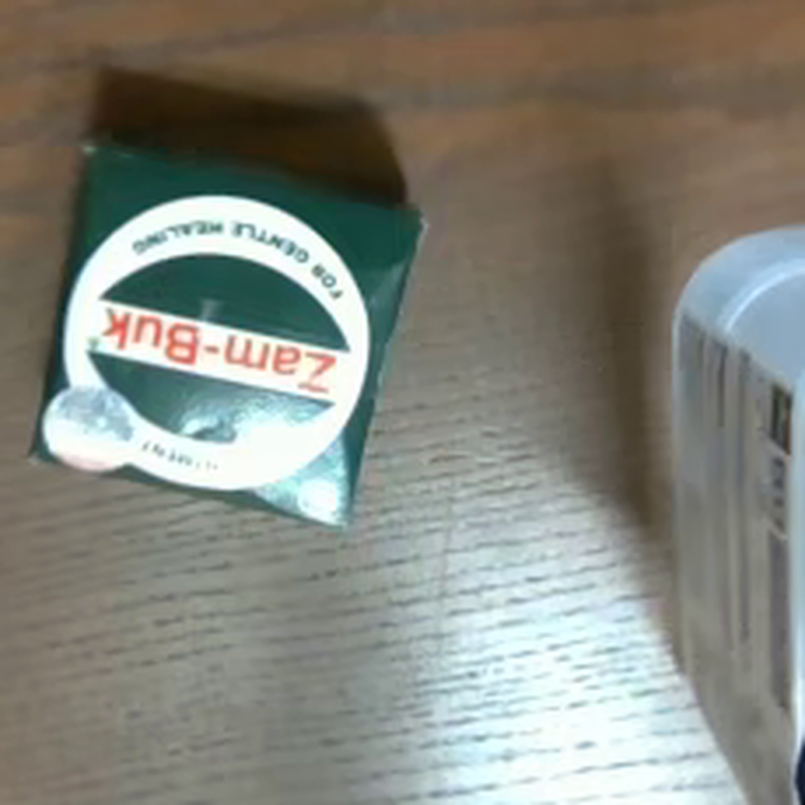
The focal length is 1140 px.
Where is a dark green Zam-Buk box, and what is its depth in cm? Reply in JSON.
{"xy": [236, 264], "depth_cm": 20.5}
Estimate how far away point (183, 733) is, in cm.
26.0
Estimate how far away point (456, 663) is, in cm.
25.4
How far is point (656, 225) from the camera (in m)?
0.230
